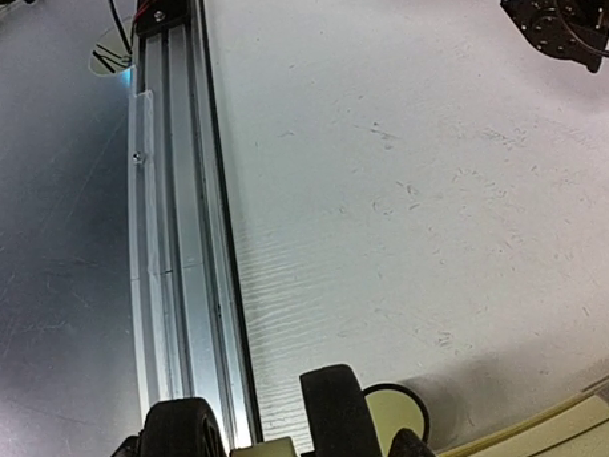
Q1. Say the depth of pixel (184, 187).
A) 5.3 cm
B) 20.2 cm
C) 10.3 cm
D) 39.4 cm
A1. D)

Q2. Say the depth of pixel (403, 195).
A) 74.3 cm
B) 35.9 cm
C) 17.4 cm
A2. B)

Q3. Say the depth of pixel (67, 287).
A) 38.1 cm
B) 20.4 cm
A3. A)

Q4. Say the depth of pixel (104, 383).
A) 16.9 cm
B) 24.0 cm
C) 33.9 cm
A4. C)

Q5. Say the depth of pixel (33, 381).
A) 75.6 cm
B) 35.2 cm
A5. B)

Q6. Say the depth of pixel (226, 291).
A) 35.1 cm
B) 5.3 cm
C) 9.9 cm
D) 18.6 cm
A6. A)

